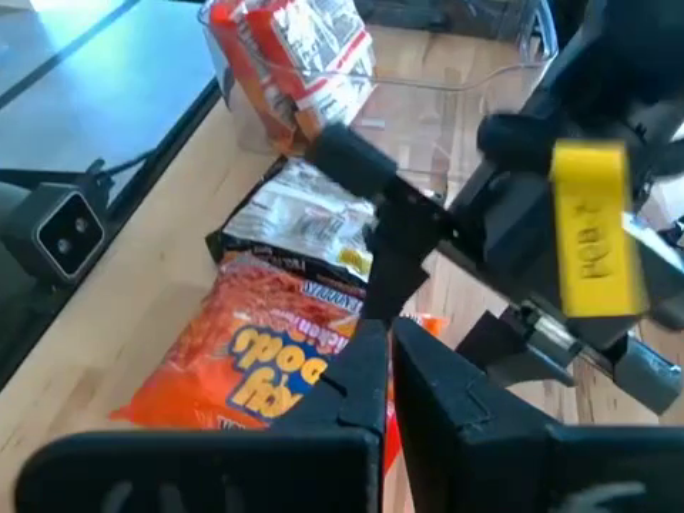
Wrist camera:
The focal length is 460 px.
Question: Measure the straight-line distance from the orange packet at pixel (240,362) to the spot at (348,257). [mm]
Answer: 90mm

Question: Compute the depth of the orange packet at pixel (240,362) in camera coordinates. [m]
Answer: 0.228m

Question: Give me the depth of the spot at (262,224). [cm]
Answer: 29.9cm

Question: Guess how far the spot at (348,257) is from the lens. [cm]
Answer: 27.8cm

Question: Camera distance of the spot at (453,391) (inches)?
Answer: 2.7in

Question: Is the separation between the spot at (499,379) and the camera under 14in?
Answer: yes

